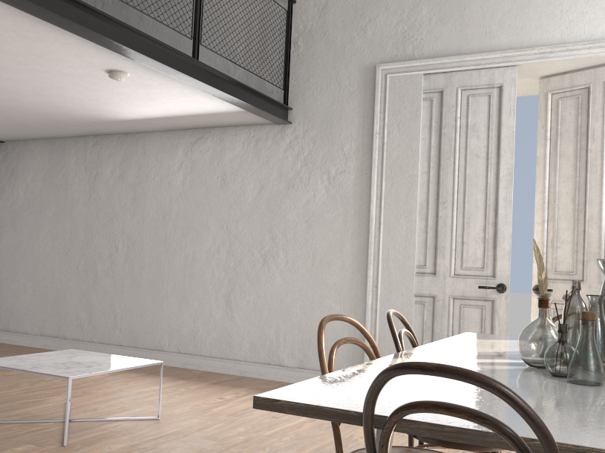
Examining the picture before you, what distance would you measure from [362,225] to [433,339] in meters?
1.18

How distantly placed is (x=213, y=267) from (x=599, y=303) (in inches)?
189

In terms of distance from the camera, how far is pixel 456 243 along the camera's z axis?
18.3 ft

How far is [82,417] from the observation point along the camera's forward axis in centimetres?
440

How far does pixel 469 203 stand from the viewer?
556 cm

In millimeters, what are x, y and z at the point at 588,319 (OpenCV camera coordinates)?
(835, 271, 1929)

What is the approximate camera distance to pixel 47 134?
24.6 feet

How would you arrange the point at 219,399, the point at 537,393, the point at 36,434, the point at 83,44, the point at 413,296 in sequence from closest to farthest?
the point at 537,393 → the point at 36,434 → the point at 83,44 → the point at 219,399 → the point at 413,296

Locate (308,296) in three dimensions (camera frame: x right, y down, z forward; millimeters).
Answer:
(55, 650, 6113)

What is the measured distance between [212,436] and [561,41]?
401cm

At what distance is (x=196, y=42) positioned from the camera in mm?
4977

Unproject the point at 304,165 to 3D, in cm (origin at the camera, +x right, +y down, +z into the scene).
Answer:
(2, -57, 624)

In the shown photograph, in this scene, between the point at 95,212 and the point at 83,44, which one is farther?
the point at 95,212

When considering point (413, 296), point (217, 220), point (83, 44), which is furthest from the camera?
point (217, 220)

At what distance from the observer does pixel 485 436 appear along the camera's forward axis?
128 centimetres

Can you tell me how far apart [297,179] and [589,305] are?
166 inches

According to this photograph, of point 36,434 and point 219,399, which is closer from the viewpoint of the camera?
point 36,434

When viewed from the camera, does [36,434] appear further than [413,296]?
No

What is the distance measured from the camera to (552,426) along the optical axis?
1348mm

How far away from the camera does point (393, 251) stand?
5781mm

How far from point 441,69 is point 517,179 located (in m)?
41.3

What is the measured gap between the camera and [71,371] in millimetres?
3888

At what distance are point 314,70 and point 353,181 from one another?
1.15 meters
